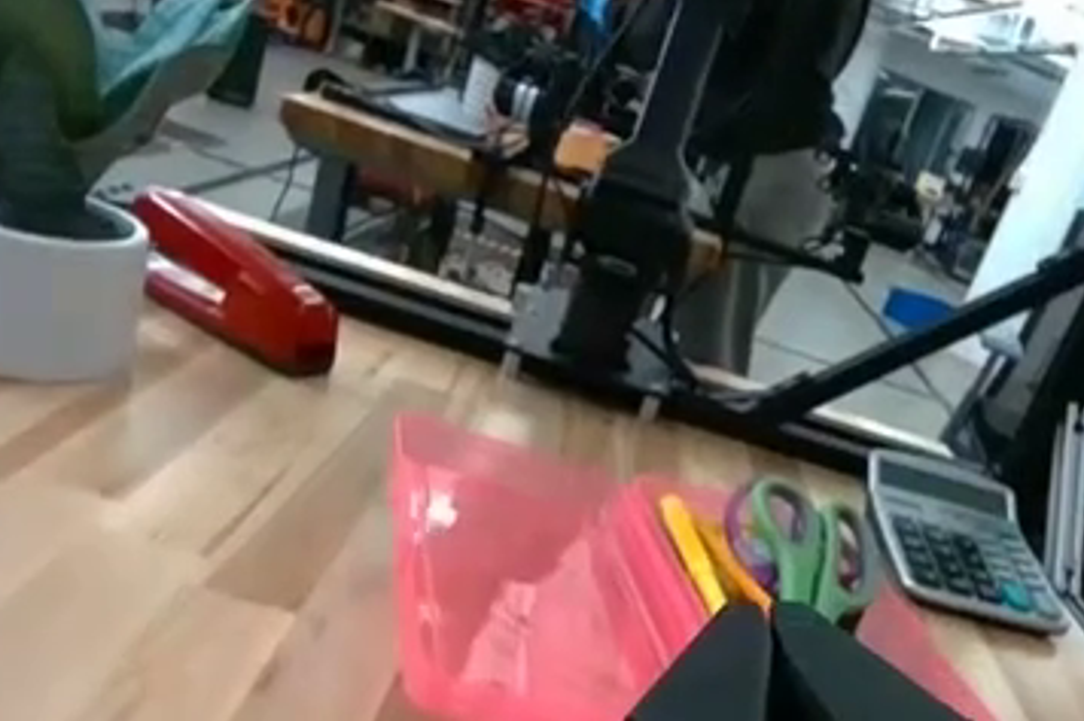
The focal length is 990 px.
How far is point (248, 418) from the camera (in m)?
0.532
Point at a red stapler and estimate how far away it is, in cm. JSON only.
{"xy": [220, 284], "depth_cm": 61.3}
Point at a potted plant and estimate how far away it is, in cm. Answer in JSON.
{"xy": [25, 293], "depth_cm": 46.8}
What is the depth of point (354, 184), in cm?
184.3
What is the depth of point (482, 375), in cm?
71.7
